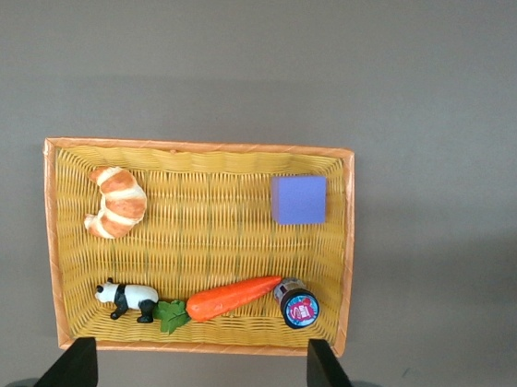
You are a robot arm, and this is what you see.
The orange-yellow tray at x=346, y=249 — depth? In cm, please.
47.0 cm.
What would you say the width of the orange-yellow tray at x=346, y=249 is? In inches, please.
11.0 in.
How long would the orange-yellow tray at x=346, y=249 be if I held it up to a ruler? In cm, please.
39.9 cm.
